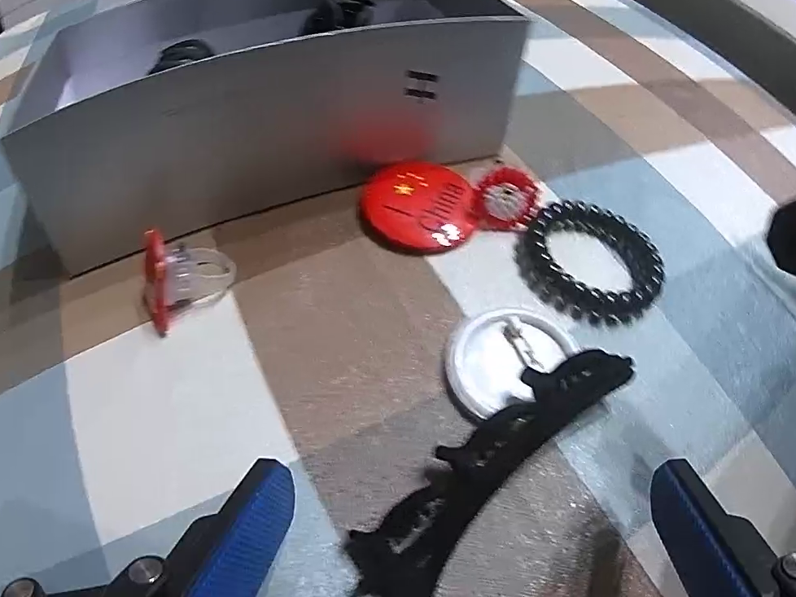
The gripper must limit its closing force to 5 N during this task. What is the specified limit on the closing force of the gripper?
5 N
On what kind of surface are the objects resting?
A checked cloth
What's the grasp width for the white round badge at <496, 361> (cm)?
~2.5 centimeters.
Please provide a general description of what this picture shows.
The picture shows an open grey box beside several small accessories, including badges and hair items, with the fingers of a gripper in the foreground.
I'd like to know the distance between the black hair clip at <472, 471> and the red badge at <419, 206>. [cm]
~9.3 centimeters.
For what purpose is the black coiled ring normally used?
It is normally used to tie back hair.
